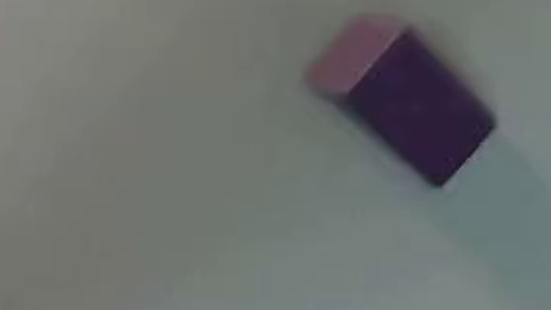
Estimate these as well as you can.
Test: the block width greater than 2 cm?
yes
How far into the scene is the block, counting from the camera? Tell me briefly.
Roughly 35.9 cm.
